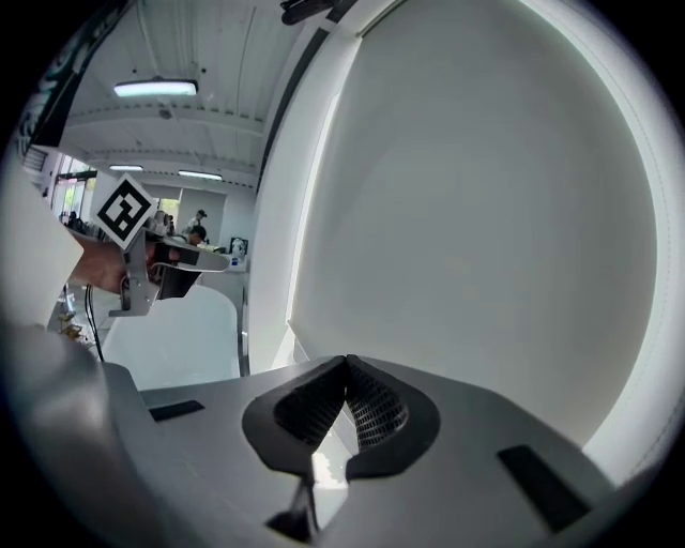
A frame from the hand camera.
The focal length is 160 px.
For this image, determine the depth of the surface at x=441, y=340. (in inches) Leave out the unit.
6.8

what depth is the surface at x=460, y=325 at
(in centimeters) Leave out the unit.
15.6

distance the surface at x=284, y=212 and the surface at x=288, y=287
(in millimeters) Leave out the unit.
311

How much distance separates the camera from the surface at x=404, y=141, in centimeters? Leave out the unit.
23.9

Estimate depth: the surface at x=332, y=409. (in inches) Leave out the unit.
3.3

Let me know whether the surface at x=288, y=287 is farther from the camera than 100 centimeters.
Nope.

